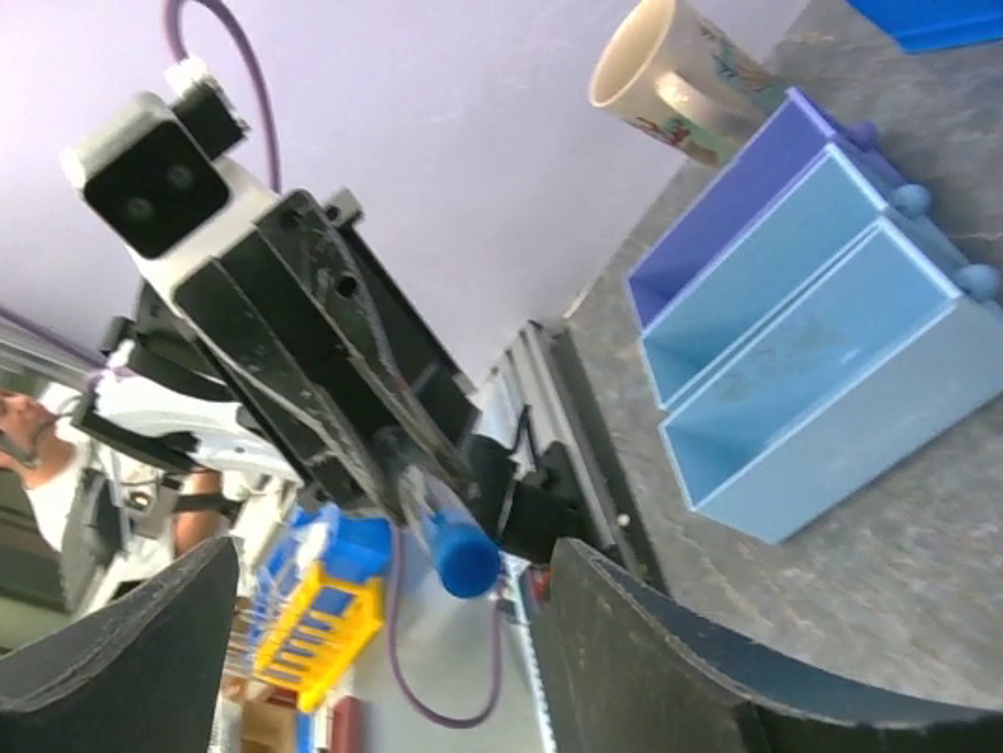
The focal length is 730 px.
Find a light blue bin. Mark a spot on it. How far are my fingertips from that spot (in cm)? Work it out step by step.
Where the fingertips would meet: at (395, 551), depth: about 14.9 cm
Light blue bin: at (811, 446), depth: about 37.9 cm
Ahead = object depth - fingertip depth = 37.9 - 14.9 = 23.0 cm
Right of the fingertips: about 21.5 cm
Down from the fingertips: about -2.2 cm
Total distance = sqrt(ahead^2 + right^2 + down^2) = sqrt(23.0^2 + 21.5^2 + (-2.2)^2) = 31.6 cm
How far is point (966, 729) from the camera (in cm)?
4.1
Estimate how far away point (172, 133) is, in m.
0.245
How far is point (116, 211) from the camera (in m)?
0.252
